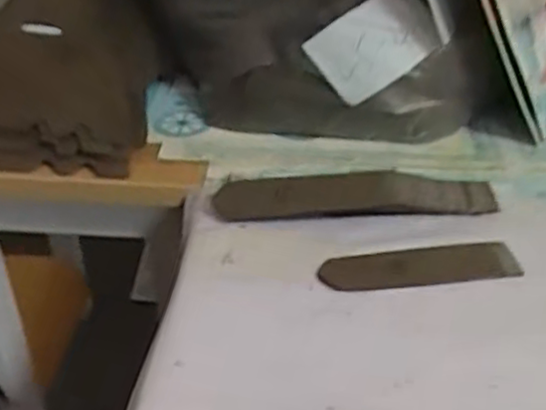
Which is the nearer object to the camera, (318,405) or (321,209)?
(318,405)

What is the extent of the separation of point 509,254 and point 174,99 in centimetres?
28.0

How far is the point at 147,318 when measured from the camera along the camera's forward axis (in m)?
1.47

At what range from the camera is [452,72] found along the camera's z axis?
51.1 centimetres

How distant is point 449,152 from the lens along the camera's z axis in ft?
1.65

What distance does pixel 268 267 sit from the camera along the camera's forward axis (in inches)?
15.74

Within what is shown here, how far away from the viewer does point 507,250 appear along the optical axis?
1.388ft

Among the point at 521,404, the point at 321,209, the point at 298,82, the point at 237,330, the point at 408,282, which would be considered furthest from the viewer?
the point at 298,82

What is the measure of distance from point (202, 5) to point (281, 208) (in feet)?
0.69

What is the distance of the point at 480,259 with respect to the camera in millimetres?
412

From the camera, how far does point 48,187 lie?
0.48m

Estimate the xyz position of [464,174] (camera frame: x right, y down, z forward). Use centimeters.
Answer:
(13.1, -2.1, 48.9)

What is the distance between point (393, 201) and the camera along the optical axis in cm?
43.9

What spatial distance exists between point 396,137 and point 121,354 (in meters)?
1.05

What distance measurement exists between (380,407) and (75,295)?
1.19 m

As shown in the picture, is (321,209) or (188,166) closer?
(321,209)

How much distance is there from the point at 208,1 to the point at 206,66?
0.05m

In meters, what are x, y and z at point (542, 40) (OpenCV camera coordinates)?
(0.271, -0.165, 0.721)

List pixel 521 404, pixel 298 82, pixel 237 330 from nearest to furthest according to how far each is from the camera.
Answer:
pixel 521 404 → pixel 237 330 → pixel 298 82

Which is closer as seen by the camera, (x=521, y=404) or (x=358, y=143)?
(x=521, y=404)

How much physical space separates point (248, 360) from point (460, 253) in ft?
0.50

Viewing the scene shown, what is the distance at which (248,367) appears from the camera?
0.34m

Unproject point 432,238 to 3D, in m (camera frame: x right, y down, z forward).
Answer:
(0.095, 0.020, 0.428)
